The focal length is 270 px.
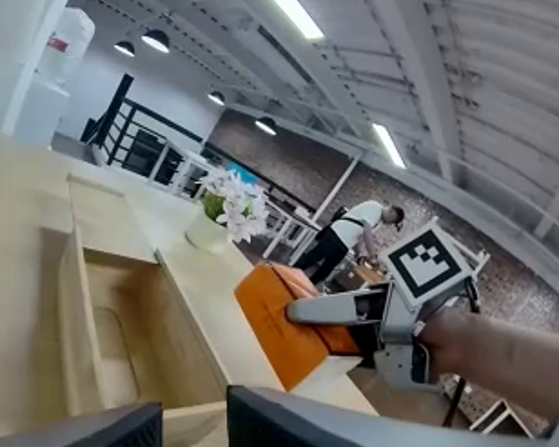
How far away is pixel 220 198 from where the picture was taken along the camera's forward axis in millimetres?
645

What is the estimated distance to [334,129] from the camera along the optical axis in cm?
579.9

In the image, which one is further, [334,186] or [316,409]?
[334,186]

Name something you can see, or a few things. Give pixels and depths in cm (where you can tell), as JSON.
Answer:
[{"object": "container", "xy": [97, 335]}, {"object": "tissue pack", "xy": [271, 315], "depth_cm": 33.2}]

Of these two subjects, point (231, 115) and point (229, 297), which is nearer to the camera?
point (229, 297)

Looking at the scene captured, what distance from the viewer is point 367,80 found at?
12.625 ft

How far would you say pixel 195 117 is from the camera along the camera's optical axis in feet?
19.274

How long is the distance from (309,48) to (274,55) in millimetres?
800

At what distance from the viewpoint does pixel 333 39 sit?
10.998 ft

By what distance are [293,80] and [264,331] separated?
5242 mm

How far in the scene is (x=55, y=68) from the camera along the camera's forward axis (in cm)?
115.0

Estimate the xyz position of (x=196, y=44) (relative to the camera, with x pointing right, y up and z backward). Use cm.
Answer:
(-144.0, 369.7, -500.4)

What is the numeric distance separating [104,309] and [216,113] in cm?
661.2

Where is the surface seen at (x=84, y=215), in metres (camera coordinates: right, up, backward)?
(-0.248, 0.017, -0.294)

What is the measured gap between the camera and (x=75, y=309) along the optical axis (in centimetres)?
17.8

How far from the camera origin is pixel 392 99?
388.9 cm

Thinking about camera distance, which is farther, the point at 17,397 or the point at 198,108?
the point at 198,108

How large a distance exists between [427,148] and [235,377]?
16.503 ft
